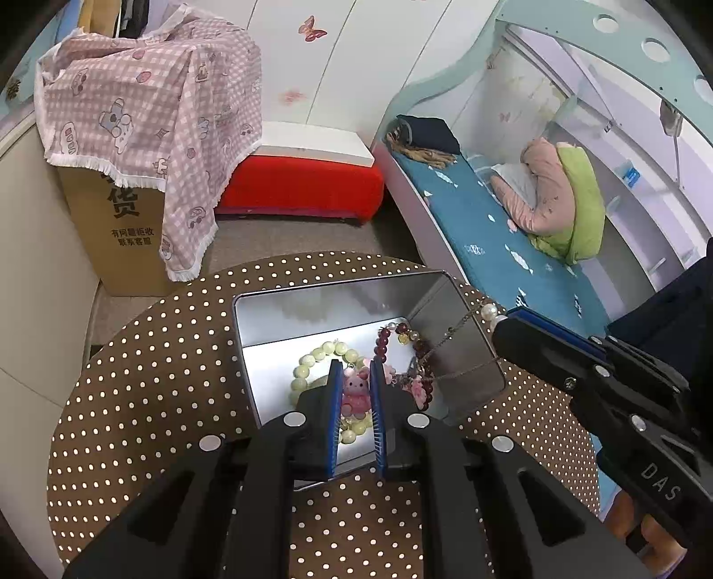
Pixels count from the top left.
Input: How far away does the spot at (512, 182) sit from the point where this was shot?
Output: Roughly 121.9 centimetres.
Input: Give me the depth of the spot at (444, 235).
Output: Roughly 92.3 centimetres.
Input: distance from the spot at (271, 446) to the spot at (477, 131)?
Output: Roughly 184.9 centimetres.
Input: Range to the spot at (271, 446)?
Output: Roughly 6.6 centimetres.
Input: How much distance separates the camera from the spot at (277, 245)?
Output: Roughly 116.8 centimetres.
